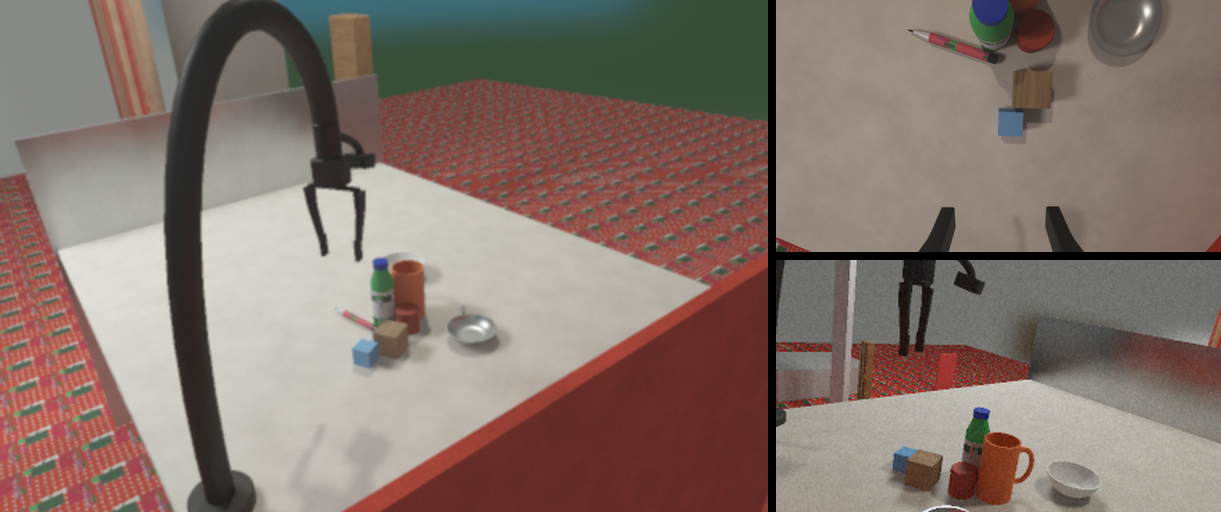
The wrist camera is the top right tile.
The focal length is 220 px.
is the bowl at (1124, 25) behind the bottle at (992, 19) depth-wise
Yes.

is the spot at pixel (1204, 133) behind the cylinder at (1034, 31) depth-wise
Yes.

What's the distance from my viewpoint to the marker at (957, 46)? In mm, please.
About 311 millimeters.

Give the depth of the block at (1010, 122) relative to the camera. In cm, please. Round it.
About 31 centimeters.

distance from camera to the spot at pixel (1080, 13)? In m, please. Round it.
Close to 0.31 meters.

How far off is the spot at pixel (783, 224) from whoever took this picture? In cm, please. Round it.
39 centimeters from the camera.

